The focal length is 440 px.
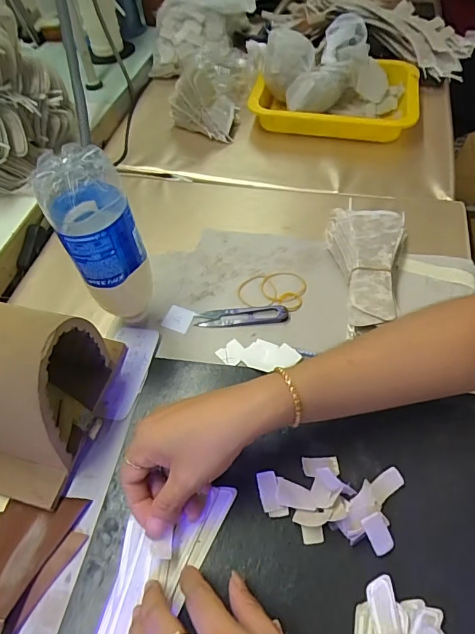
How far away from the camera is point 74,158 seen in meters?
0.329

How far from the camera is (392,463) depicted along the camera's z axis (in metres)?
0.360

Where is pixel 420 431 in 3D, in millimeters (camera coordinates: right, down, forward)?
(157, 98, 374)

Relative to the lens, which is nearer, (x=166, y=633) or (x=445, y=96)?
(x=166, y=633)

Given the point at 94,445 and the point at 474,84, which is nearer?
the point at 94,445

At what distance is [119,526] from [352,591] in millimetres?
181

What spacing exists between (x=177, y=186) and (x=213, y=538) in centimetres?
46.7

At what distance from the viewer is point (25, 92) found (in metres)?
0.557

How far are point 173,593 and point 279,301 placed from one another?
295 mm

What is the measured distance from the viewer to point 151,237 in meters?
0.547

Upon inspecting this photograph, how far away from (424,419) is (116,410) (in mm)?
283

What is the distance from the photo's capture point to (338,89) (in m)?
0.665

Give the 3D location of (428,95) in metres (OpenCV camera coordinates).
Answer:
(0.319, -0.370, 0.731)

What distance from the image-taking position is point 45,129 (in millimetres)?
601

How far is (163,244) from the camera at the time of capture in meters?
0.547

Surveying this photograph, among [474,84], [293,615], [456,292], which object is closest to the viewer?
[293,615]

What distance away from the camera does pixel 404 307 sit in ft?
1.595

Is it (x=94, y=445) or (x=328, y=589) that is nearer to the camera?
(x=328, y=589)

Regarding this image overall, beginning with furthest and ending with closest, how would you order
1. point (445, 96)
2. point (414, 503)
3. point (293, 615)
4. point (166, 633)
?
point (445, 96) > point (414, 503) > point (293, 615) > point (166, 633)

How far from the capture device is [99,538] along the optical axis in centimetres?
34.1

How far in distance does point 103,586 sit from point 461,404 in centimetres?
32.6

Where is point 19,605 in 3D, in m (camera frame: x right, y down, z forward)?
(-0.165, 0.218, 0.330)

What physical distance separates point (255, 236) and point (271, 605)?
38.9 centimetres
